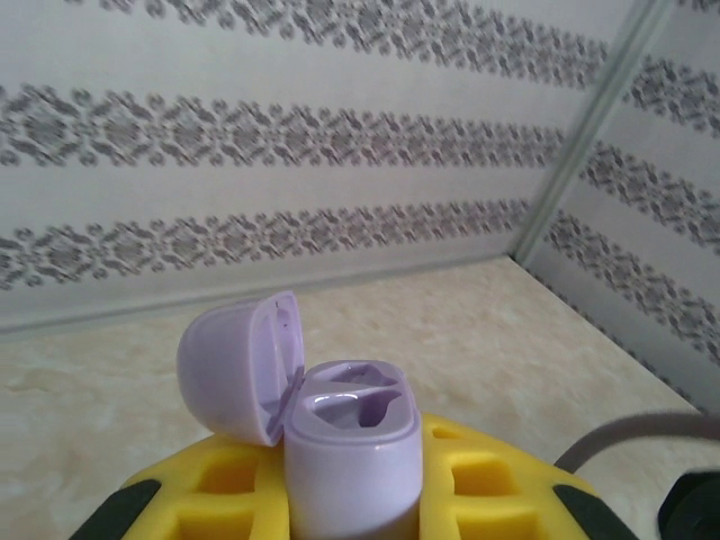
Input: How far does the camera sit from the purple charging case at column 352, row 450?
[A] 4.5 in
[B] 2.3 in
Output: [B]
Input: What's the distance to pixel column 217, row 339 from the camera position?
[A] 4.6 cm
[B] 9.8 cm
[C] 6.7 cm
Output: [C]
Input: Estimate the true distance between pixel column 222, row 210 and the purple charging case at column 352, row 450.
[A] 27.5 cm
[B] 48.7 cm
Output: [B]
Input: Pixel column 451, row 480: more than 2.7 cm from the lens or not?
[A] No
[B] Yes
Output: [B]
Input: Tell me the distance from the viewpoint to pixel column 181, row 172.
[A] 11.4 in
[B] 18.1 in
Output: [B]
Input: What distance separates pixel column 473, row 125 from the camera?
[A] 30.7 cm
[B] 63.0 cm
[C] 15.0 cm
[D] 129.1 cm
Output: [B]
